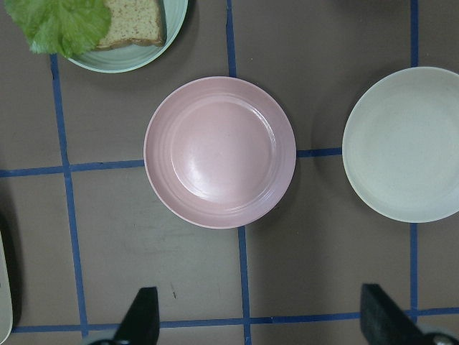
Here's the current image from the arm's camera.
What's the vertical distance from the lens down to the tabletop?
46.6 cm
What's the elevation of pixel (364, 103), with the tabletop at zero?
2.2 cm
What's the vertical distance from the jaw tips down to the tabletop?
31.2 cm
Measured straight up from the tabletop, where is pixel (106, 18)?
2.7 cm
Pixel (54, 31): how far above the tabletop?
3.6 cm
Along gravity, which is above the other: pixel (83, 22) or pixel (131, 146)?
Pixel (83, 22)
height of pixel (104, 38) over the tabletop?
2.5 cm
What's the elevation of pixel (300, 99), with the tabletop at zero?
0.0 cm
